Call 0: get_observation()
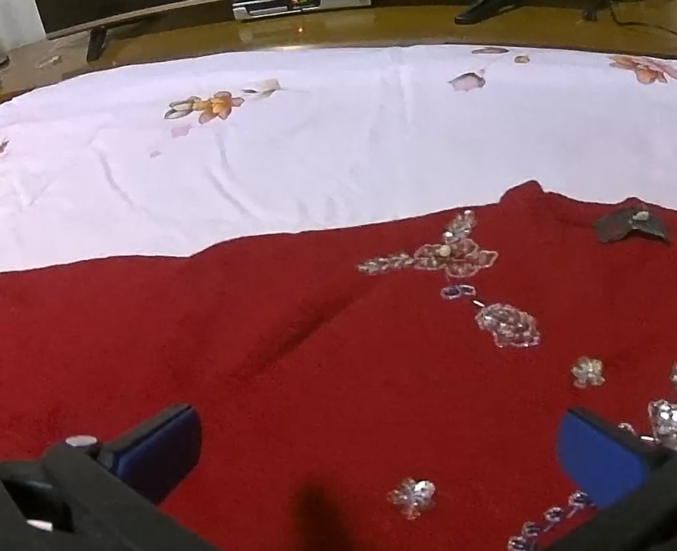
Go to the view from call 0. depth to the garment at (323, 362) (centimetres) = 23.7
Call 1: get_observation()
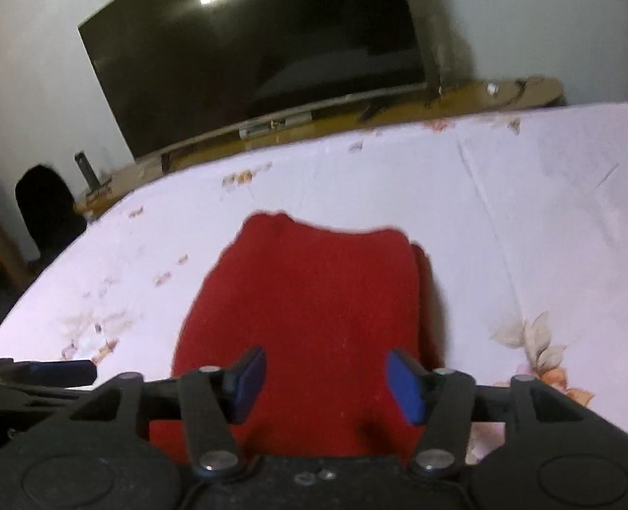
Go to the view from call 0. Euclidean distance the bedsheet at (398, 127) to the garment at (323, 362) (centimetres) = 22.7
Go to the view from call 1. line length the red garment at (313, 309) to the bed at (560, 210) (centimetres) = 31.9
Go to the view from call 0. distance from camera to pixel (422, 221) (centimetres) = 30.2
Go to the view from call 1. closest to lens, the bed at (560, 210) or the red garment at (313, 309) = red garment
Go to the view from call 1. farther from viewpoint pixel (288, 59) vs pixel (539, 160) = pixel (288, 59)
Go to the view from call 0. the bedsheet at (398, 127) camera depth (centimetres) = 40.4
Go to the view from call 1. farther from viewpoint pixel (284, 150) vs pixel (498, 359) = pixel (284, 150)
